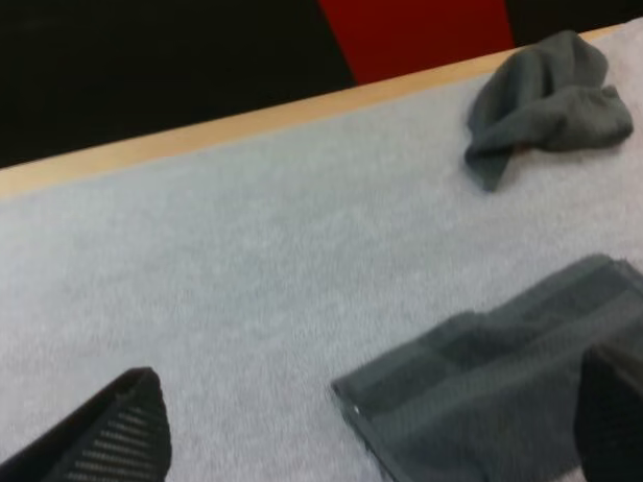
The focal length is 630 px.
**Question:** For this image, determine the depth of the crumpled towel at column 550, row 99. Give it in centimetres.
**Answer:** roughly 69.4 centimetres

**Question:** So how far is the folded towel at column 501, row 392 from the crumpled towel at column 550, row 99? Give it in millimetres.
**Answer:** roughly 355 millimetres

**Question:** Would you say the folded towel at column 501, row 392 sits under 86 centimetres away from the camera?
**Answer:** yep

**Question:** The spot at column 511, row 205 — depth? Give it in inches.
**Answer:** roughly 25.3 inches

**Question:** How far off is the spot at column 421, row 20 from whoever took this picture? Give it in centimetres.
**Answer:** roughly 95.0 centimetres

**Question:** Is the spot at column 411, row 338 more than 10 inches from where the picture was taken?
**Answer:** yep

